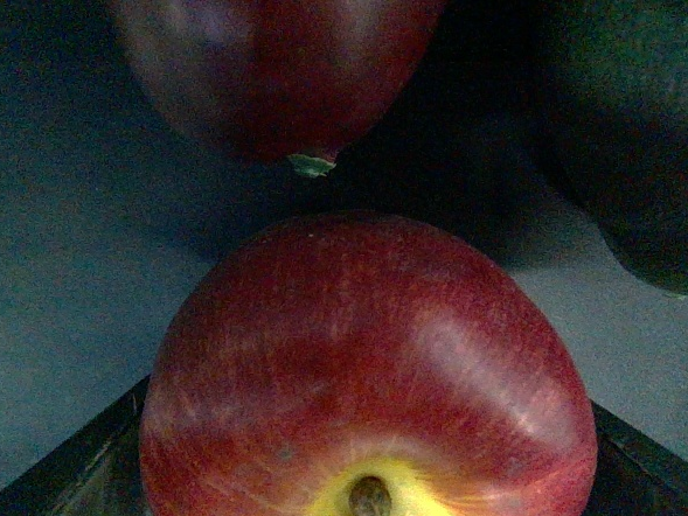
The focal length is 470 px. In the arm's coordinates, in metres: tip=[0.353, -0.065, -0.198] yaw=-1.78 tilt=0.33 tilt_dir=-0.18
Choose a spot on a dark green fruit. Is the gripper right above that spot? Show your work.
Dark green fruit: pixel (630, 129)
Where the gripper would land: (351, 390)
Offset right in the image ≈ 0.042 m
Offset up in the image ≈ 0.053 m
Image right, in the arm's axes = (cos(yaw), sin(yaw)) = (cos(-1.78), sin(-1.78)) = (-0.208, -0.978)
Image up, in the arm's axes = (-sin(yaw), cos(yaw)) = (0.978, -0.208)
Move = offset right × image right + offset up × image up = 0.042 × (-0.208, -0.978) + 0.053 × (0.978, -0.208) = (0.043, -0.052) m
New position = tip + move = (0.353, -0.065) + (0.043, -0.052) = (0.396, -0.117) m
Distance to move = √(0.043² + (-0.052)²) = 0.067 m
Lined up (within 0.02 m)? 0.067 ≥ 0.02, so no
